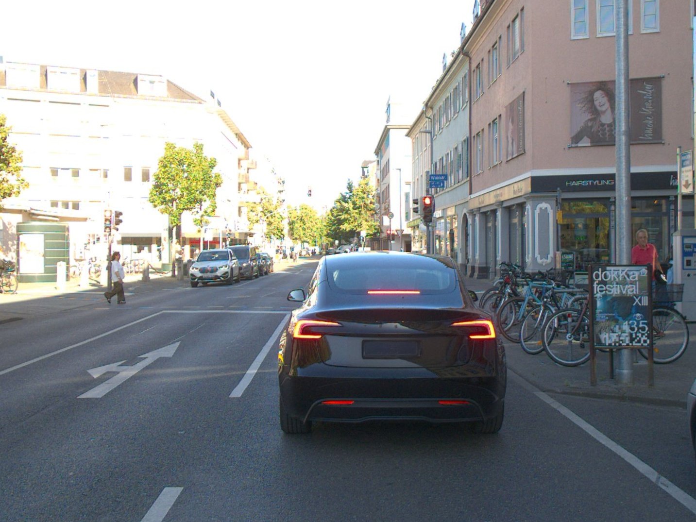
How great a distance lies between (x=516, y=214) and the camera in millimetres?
32240

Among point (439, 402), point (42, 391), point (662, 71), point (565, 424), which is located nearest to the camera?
point (439, 402)

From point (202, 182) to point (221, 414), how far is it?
45.8 metres

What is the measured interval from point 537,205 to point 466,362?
22.3m

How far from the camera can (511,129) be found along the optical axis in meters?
30.3

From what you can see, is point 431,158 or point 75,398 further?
point 431,158

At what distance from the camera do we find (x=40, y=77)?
79.1 meters

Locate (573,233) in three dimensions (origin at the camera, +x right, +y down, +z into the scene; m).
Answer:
(9.42, -1.10, 32.59)

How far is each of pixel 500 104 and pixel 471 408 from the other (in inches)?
1107

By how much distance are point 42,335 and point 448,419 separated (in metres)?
11.3

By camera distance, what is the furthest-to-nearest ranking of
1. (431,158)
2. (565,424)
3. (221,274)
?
1. (431,158)
2. (221,274)
3. (565,424)

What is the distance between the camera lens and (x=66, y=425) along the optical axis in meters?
6.84

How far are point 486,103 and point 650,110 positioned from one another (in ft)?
34.3

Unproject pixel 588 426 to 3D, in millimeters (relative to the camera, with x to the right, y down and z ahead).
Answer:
(2049, 1338, 6646)

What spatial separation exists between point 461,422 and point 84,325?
39.8 ft

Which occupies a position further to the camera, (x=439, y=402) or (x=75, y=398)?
(x=75, y=398)

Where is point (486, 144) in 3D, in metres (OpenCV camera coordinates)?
(6.32, -5.04, 35.50)

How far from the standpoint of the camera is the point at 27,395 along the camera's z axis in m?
8.45

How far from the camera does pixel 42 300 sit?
25.8 meters

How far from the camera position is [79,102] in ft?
261

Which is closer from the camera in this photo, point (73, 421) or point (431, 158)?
point (73, 421)

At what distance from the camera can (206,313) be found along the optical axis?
60.4 feet

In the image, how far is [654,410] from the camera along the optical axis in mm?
7346
